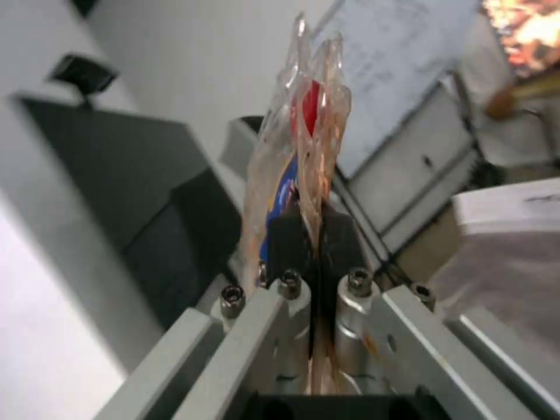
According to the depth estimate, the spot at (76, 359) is 0.79 m from the camera.
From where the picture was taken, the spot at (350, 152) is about 2.56 m away.
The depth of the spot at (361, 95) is 2.50 m.
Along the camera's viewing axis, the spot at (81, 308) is 0.76 m out.
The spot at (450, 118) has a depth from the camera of 2.59 m.
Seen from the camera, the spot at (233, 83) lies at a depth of 2.53 m.
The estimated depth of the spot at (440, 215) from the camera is 2.68 m.
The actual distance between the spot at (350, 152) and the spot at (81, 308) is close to 2.23 m.
